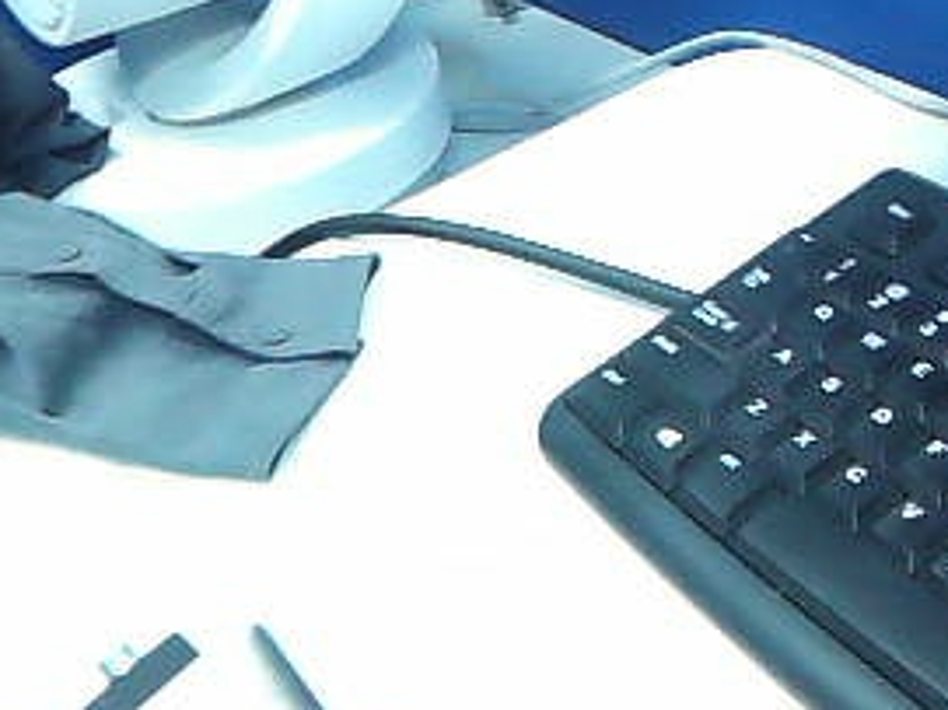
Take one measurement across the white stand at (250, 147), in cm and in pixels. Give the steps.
Real span ~ 14.6 cm
Edges: (110, 159), (448, 131)
Apparent span = sqrt((448 - 110)**2 + (159 - 131)**2) = 339 px
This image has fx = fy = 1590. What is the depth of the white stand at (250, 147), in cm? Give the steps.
Distance from the camera = focal length * real span / apparent span = 1590 * 14.6 / 339 = 68.5 cm
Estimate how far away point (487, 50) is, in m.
0.81
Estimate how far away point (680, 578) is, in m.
0.42
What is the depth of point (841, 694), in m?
0.38
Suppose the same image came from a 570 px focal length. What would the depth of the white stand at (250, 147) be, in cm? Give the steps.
Distance from the camera = focal length * real span / apparent span = 570 * 14.6 / 339 = 24.5 cm
